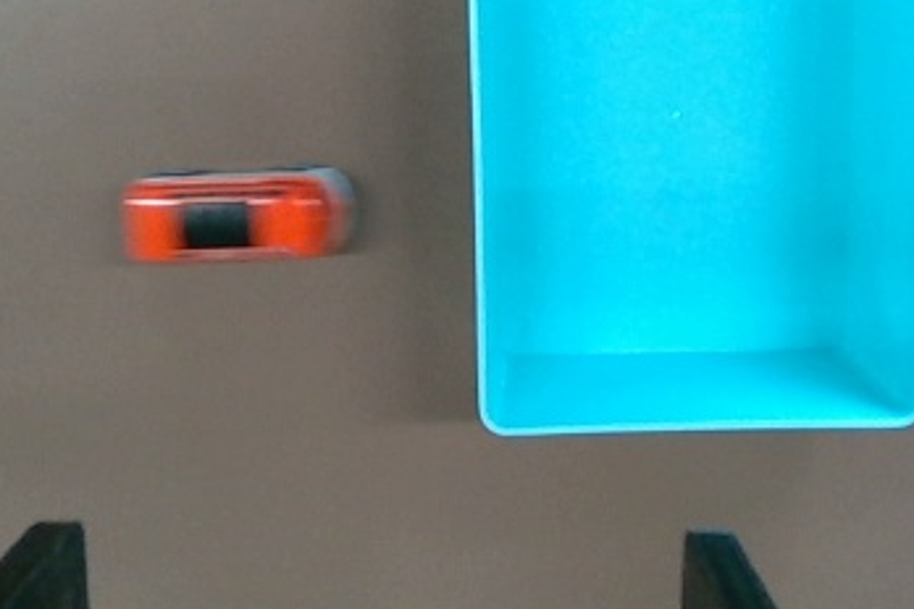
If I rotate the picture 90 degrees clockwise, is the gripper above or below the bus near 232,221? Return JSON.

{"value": "below"}

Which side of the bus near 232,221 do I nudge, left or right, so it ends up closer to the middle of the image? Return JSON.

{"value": "left"}

